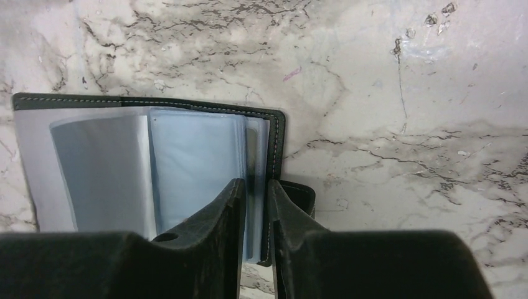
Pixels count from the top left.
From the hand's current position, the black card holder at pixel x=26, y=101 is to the left.
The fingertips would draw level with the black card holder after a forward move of 7.7 centimetres.
